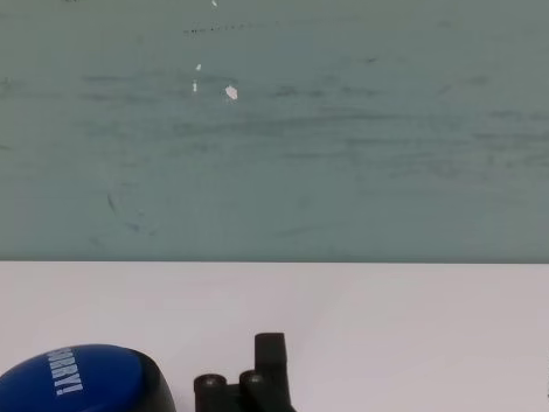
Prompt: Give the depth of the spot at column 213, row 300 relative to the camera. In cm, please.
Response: 45.7

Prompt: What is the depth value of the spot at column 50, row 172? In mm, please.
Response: 541

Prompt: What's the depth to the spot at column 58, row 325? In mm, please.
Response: 441

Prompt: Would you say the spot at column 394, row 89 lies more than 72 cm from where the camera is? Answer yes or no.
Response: no

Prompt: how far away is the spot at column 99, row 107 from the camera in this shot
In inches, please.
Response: 20.3

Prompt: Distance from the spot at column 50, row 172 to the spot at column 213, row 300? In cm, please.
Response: 17.9

